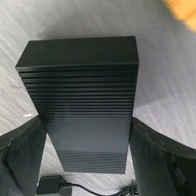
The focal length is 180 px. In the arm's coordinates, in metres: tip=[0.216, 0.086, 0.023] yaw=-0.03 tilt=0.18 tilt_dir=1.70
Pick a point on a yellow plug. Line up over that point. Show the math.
Yellow plug: pixel (195, 14)
Where the gripper would land: (87, 118)
Error right in the picture ≈ 0.062 m
Error up in the picture ≈ 0.082 m
Picture right, in the arm's axes = (cos(yaw), sin(yaw)) = (cos(-0.03), sin(-0.03)) = (1.000, -0.030)
Picture up, in the arm's axes = (-sin(yaw), cos(yaw)) = (0.030, 1.000)
Move = error right × picture right + error up × picture up = 0.062 × (1.000, -0.030) + 0.082 × (0.030, 1.000) = (0.064, 0.080) m
Target = tip + move = (0.216, 0.086) + (0.064, 0.080) = (0.280, 0.166) m
Length of the move = √(0.064² + 0.080²) = 0.102 m
Lined up before moving (within 0.02 m)? 0.102 ≥ 0.02, so no
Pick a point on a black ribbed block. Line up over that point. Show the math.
Black ribbed block: pixel (78, 61)
Where the gripper would land: (87, 118)
Error right in the picture ≈ -0.004 m
Error up in the picture ≈ 0.063 m
Picture right, in the arm's axes = (cos(yaw), sin(yaw)) = (cos(-0.03), sin(-0.03)) = (1.000, -0.030)
Picture up, in the arm's axes = (-sin(yaw), cos(yaw)) = (0.030, 1.000)
Move = error right × picture right + error up × picture up = -0.004 × (1.000, -0.030) + 0.063 × (0.030, 1.000) = (-0.002, 0.063) m
Target = tip + move = (0.216, 0.086) + (-0.002, 0.063) = (0.214, 0.149) m
Length of the move = √((-0.002)² + 0.063²) = 0.063 m
Lined up before moving (within 0.02 m)? 0.063 ≥ 0.02, so no
